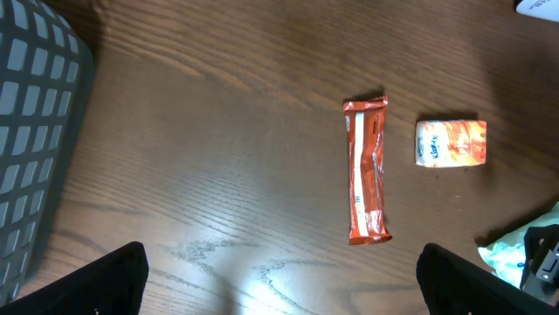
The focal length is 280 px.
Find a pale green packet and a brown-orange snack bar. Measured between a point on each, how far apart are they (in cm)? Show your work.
Pale green packet: pixel (503, 255), depth: about 36.3 cm
Brown-orange snack bar: pixel (365, 113), depth: about 34.3 cm
Difference across the image: about 25.8 cm
Depth difference = 36.3 - 34.3 = 2.0 cm
Distance = sqrt(difference across the image^2 + depth difference^2) = sqrt(25.8^2 + 2.0^2) = 25.9 cm
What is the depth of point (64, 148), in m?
0.332
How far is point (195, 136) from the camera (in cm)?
35.1
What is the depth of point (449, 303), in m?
0.081
